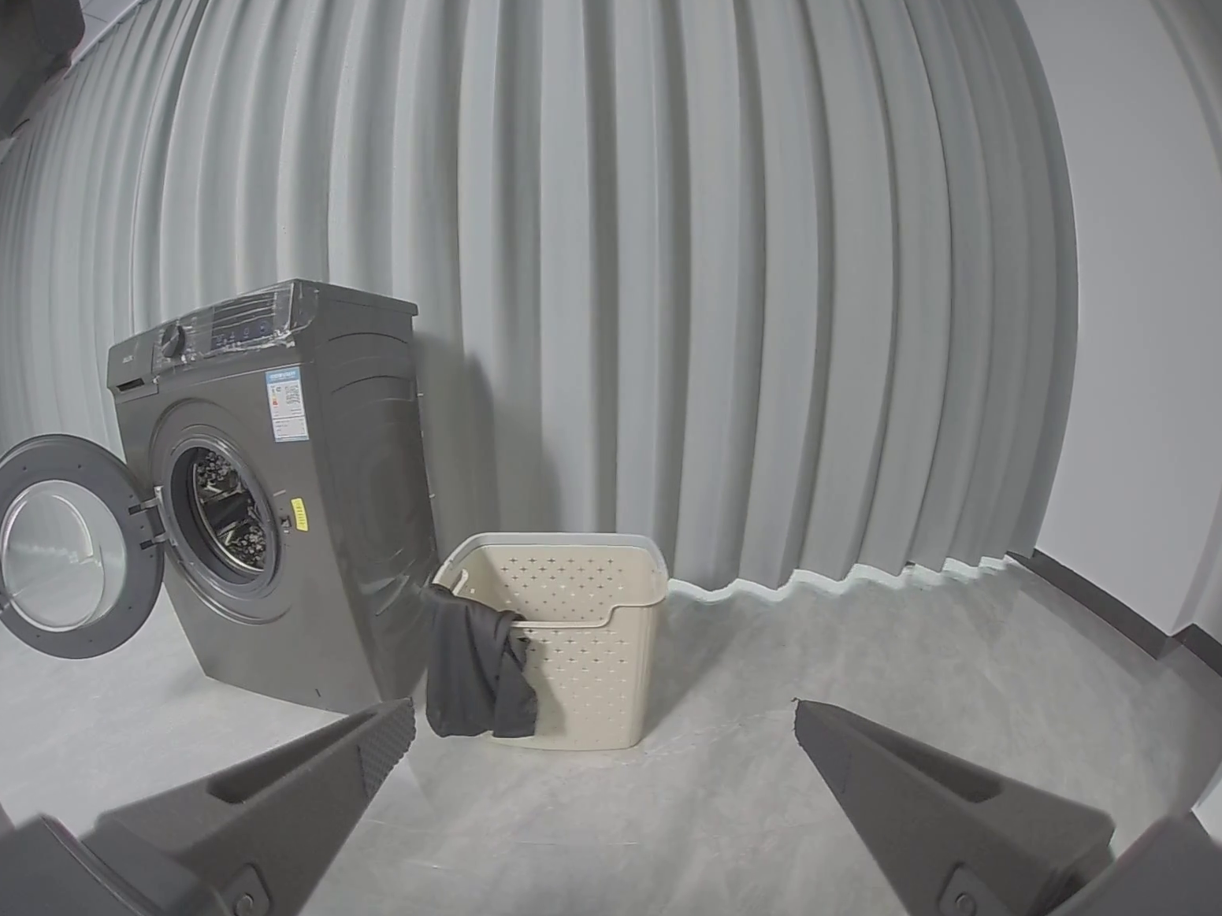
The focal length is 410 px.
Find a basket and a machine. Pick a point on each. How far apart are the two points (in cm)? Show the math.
Basket: pixel (587, 595), depth: about 86.1 cm
Machine: pixel (272, 476), depth: about 56.5 cm
Offset in the image plane: about 56.9 cm
Depth offset = 86.1 - 56.5 = 29.6 cm
Straight-line distance = sqrt(offset in the image plane^2 + depth offset^2) = sqrt(56.9^2 + 29.6^2) = 64.1 cm
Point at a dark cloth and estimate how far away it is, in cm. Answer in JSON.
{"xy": [477, 658], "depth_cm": 59.0}
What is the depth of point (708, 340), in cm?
100.5
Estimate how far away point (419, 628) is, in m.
0.890
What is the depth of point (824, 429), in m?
1.079
